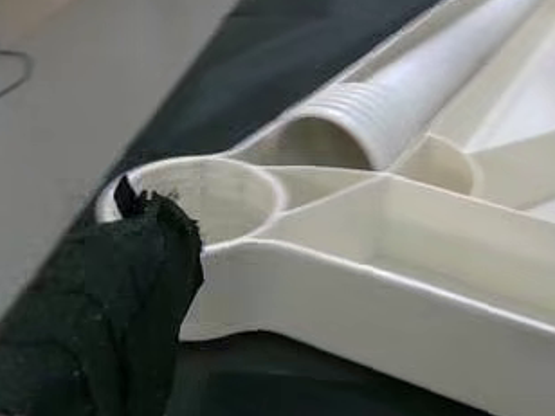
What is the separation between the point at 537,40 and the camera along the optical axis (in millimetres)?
435

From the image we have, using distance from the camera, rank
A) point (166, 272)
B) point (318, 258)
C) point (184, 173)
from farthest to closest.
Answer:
point (184, 173)
point (318, 258)
point (166, 272)

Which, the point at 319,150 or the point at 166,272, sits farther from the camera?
the point at 319,150

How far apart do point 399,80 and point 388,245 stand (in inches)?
2.86

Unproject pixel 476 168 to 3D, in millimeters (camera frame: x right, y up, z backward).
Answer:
(68, 13, -245)

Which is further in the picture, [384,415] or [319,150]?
[319,150]

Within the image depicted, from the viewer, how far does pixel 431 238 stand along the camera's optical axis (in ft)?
0.768

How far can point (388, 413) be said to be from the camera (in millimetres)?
193

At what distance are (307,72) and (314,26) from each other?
3.23 inches

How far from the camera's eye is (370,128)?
0.799 feet

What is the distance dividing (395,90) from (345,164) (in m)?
0.043

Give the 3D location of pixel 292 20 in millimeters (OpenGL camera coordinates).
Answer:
(10, 121, -469)

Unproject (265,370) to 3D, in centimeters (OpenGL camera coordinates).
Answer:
(-0.2, -4.4, -20.7)

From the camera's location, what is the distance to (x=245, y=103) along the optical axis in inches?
14.23

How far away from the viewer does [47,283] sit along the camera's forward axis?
8.1cm

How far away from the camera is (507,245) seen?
220mm

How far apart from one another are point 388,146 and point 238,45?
0.672 feet

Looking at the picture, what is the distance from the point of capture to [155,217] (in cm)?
10.0

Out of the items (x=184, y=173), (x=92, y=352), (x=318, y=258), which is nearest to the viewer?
(x=92, y=352)

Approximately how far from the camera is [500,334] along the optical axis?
0.554 feet

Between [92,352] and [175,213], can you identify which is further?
[175,213]

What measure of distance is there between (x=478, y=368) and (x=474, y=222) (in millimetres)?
58

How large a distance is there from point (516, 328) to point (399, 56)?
0.178m
